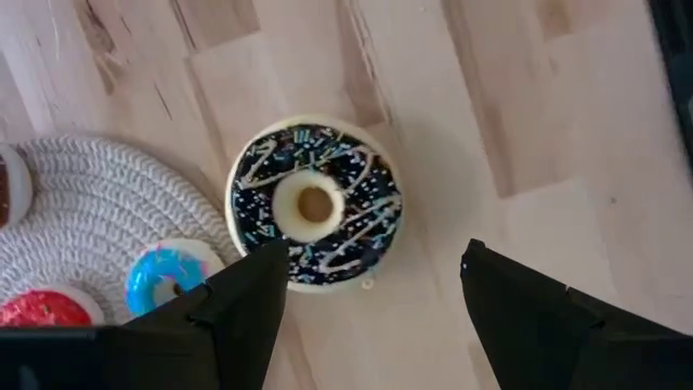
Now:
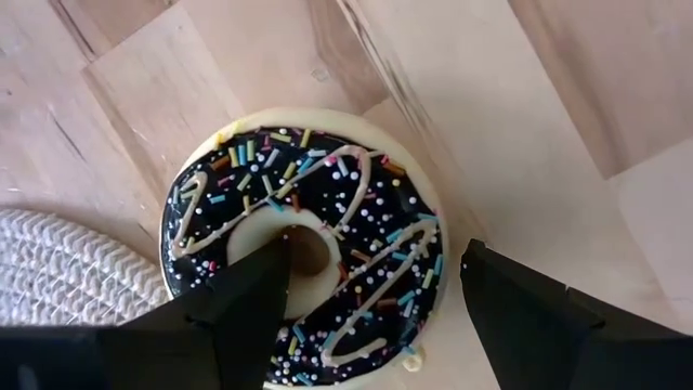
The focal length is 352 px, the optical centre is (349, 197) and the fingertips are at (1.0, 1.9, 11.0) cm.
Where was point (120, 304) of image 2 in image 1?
[178, 219]
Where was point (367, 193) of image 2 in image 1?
[368, 174]
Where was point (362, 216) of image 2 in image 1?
[361, 186]
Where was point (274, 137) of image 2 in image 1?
[322, 131]
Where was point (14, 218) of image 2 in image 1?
[116, 147]
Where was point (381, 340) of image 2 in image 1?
[358, 260]
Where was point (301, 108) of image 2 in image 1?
[334, 117]
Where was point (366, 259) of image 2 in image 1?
[359, 211]
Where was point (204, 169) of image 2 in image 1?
[276, 139]
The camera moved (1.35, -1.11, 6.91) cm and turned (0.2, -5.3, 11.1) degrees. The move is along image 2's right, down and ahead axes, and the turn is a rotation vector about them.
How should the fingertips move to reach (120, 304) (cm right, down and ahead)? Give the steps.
In image 1: (178, 219)
Lens distortion: small
With the camera's turn undone = (178, 219) rotated by (-0.2, 5.3, -11.1) degrees = (224, 248)
Shift in x = 224 - 120 = 104 px
Pixels from centre = 224 - 349 = -125 px
Depth = (focal length * move right - pixels from centre * move ahead) / shift = (352 * 1.35 - (-125) * 6.91) / 104 = (475.2 - (-863.75)) / 104 = 1338.95 / 104 = 12.9 cm
Right of the camera = (x - centre x) * depth / focal length = (120 - 349) * 12.9 / 352 = -8.4 cm
Down from the camera = (y - centre y) * depth / focal length = (304 - 197) * 12.9 / 352 = 3.9 cm
From the fingertips = (right, down, depth) - fingertips = (-8.4, 3.9, 12.9) - (1.0, 1.9, 11.0) = (-9.4, 2.0, 1.9) cm
Between the fingers? no
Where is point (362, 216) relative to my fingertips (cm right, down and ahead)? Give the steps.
In image 1: (361, 186)
Lens distortion: small
With the camera's turn undone = (361, 186) rotated by (-0.2, 5.3, -11.1) degrees = (391, 182)
Shift in y = 182 - 216 = -34 px
Pixels from centre = 182 - 197 = -15 px
Depth = (focal length * move down - pixels from centre * move ahead) / shift = (352 * (-1.11) - (-15) * 6.91) / (-34) = (-390.72 - (-103.65)) / (-34) = -287.07 / (-34) = 8.4 cm
Right of the camera = (x - centre x) * depth / focal length = (362 - 349) * 8.4 / 352 = 0.3 cm
Down from the camera = (y - centre y) * depth / focal length = (216 - 197) * 8.4 / 352 = 0.5 cm
From the fingertips = (right, down, depth) - fingertips = (0.3, 0.5, 8.4) - (1.0, 1.9, 11.0) = (-0.7, -1.4, -2.6) cm
Between the fingers? no
